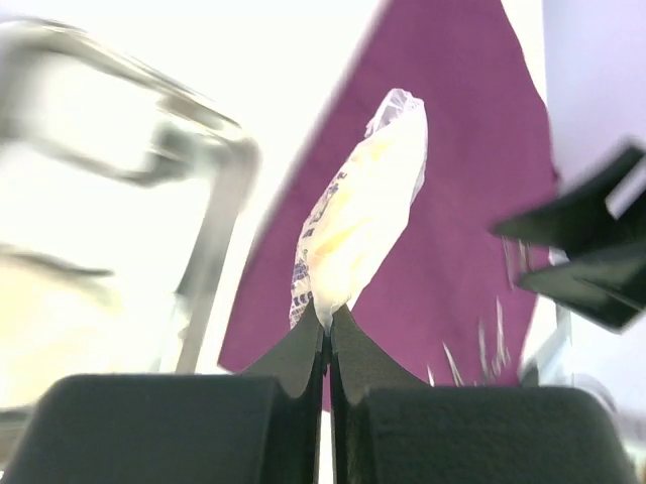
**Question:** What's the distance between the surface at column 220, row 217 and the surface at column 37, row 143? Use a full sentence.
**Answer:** Between the surface at column 220, row 217 and the surface at column 37, row 143, the distance is 4.7 in.

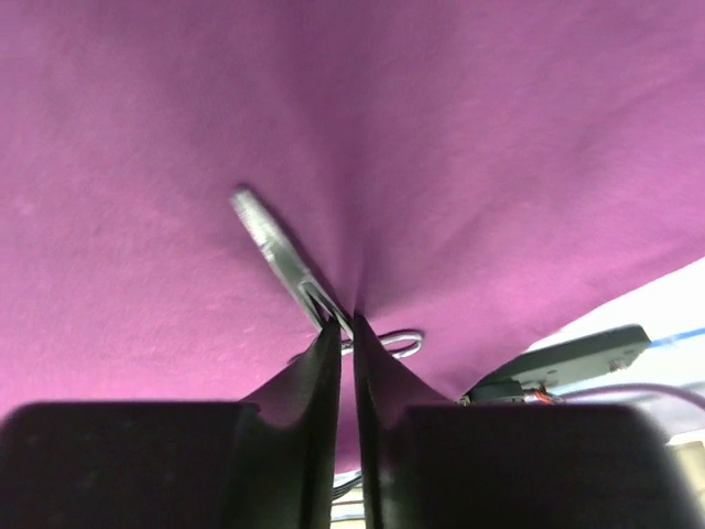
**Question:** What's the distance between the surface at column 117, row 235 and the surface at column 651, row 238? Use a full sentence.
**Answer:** Between the surface at column 117, row 235 and the surface at column 651, row 238, the distance is 5.8 in.

